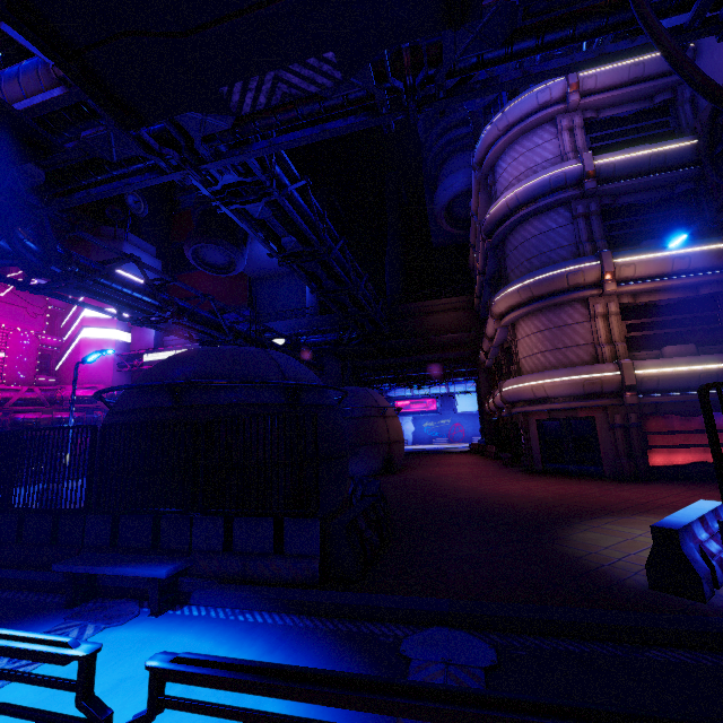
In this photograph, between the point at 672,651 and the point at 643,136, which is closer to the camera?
the point at 672,651

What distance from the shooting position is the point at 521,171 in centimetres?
1855

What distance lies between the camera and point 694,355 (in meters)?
14.5

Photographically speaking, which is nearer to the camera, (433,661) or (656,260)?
(433,661)

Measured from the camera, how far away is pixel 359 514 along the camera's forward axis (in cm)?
686

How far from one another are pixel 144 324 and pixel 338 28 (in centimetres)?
1924

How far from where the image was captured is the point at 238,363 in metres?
10.0

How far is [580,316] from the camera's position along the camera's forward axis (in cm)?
1602

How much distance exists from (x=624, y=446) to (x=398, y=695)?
16.7m

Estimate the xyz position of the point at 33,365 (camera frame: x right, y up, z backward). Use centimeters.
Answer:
(-3464, -42, -3816)

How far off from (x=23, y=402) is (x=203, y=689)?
45.0 meters

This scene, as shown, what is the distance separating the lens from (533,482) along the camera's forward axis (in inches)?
581

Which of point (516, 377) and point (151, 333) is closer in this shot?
point (516, 377)

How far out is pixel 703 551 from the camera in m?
5.18

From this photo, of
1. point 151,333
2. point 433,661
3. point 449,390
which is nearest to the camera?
point 433,661

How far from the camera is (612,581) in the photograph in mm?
5453

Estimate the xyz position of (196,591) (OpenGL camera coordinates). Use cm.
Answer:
(-262, -364, -573)

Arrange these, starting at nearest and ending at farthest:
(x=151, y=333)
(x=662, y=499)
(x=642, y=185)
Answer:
(x=662, y=499) → (x=642, y=185) → (x=151, y=333)

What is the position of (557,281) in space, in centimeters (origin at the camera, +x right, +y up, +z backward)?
(861, 350, -1588)

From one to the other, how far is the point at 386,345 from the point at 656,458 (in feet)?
71.8

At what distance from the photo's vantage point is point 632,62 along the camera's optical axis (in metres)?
16.2

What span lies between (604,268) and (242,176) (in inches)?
571

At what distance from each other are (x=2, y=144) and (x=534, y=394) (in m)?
17.6
